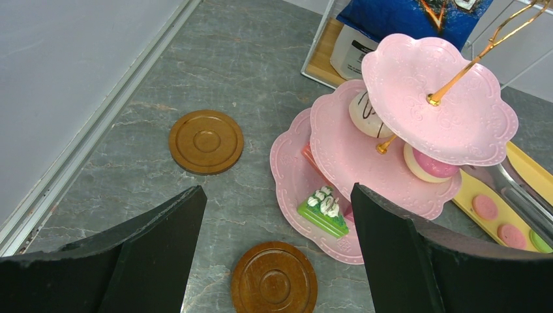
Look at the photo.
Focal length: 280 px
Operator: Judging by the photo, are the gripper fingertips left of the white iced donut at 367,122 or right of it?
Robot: Left.
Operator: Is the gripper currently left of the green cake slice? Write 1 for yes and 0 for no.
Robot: 1
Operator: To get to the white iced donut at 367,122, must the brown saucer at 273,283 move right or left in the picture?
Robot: Right.
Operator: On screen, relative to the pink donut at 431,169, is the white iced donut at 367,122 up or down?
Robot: Up.
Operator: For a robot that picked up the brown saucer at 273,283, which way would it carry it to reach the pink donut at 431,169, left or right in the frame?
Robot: Right.
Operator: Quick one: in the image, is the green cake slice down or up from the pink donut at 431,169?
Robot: Down.
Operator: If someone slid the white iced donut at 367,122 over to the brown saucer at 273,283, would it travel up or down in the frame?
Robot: Down.
